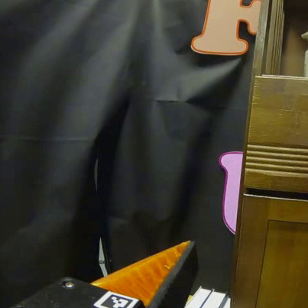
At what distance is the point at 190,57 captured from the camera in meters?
0.650

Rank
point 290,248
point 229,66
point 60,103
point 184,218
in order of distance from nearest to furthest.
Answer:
1. point 290,248
2. point 60,103
3. point 229,66
4. point 184,218

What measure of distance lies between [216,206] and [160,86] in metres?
0.404

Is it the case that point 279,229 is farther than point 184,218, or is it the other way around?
point 184,218

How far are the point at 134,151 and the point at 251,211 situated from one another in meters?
0.431

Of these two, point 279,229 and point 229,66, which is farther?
point 229,66

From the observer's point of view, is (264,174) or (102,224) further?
(102,224)

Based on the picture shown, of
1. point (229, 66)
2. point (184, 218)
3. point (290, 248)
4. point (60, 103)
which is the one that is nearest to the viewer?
point (290, 248)

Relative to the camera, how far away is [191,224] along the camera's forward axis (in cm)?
68.0

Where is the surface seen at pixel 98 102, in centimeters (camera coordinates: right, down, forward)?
(-14.2, -13.3, 57.6)

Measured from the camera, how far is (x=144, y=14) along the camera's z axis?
0.678 meters

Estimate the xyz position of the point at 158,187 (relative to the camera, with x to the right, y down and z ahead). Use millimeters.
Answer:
(9, 101, 657)

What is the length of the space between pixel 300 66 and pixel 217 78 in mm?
232

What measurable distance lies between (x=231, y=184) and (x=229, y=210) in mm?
87

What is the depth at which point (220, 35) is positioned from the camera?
612 mm

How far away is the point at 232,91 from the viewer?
60.4cm

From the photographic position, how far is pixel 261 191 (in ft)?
0.818

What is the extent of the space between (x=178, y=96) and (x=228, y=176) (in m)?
0.278

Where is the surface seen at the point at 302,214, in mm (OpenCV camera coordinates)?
(153, 80, 222)

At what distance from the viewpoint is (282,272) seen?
0.802 ft

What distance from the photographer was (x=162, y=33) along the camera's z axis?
67.9 cm

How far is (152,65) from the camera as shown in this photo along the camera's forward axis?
0.668 m

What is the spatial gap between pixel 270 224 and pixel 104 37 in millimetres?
631
